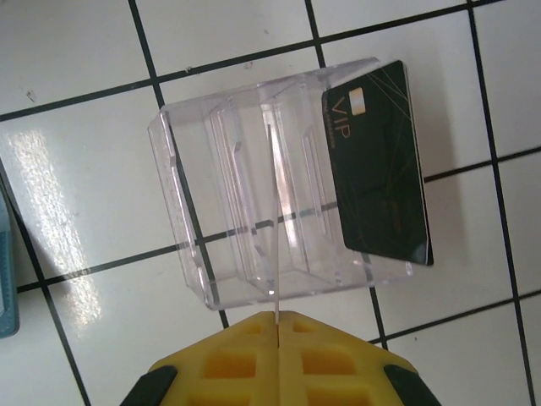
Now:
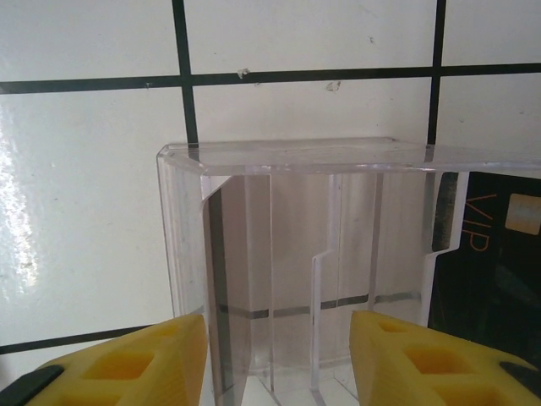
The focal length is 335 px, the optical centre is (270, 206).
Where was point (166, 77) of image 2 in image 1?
[142, 81]
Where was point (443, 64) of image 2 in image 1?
[320, 36]
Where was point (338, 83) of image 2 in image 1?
[251, 63]
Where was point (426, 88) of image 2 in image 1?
[313, 53]
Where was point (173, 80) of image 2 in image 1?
[147, 82]
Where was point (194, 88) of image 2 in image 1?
[160, 84]
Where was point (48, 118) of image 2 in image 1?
[78, 119]
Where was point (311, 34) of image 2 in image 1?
[226, 36]
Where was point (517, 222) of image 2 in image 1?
[356, 108]
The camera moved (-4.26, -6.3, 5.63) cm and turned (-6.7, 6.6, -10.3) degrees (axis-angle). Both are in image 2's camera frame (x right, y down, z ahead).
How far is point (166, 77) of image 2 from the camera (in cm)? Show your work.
Same point in image 1: (142, 81)
Lens distortion: small
With the camera's turn undone = (142, 81) rotated by (6.7, -6.6, 10.3) degrees = (118, -1)
Disparity in y = -1 - 77 = -78 px
Pixels from centre = -1 - 206 = -207 px
Depth = (focal length * move down - pixels from centre * move ahead) / disparity = (335 * (-6.3) - (-207) * 5.63) / (-78) = (-2110.5 - (-1165.41)) / (-78) = -945.09 / (-78) = 12.1 cm
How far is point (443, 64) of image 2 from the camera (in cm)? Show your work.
Same point in image 1: (320, 36)
Lens distortion: small
With the camera's turn undone = (320, 36) rotated by (6.7, -6.6, 10.3) degrees = (318, -4)
Disparity in x = 318 - 443 = -125 px
Pixels from centre = 318 - 270 = 48 px
Depth = (focal length * move right - pixels from centre * move ahead) / disparity = (335 * (-4.26) - 48 * 5.63) / (-125) = (-1427.1 - 270.24) / (-125) = -1697.34 / (-125) = 13.6 cm
